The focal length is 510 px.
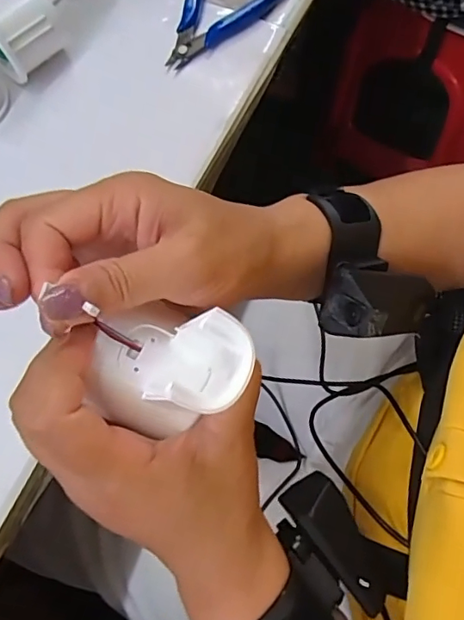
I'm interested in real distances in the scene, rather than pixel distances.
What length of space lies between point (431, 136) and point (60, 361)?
1182 mm

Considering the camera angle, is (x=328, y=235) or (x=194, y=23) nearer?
(x=328, y=235)

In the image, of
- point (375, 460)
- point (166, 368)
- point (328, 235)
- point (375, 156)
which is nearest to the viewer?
point (166, 368)

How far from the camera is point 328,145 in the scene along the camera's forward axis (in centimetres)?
99.4

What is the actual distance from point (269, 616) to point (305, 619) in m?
0.02

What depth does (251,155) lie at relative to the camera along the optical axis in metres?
1.02

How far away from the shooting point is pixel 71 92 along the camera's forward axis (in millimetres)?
389

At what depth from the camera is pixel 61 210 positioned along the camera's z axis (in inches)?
7.77

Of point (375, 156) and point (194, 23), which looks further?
point (375, 156)

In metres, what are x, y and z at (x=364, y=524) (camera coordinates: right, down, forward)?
(0.086, 0.136, 0.335)

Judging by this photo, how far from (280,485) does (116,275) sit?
0.34m

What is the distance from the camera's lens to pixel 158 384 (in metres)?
0.21

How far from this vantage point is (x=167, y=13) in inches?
15.80

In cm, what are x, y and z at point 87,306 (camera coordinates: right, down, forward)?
(-5.3, -0.2, 18.9)

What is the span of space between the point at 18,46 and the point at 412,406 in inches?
14.66

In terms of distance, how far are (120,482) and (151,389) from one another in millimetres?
36

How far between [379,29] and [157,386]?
31.99 inches

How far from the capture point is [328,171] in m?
1.03

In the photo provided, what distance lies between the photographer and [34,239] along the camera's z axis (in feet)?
0.64

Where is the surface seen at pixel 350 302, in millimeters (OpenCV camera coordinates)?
(57, -4, 239)

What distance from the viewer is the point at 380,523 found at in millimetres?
330

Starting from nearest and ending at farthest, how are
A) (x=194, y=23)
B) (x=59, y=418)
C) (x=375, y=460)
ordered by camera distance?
1. (x=59, y=418)
2. (x=375, y=460)
3. (x=194, y=23)

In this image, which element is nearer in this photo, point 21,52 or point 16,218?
point 16,218
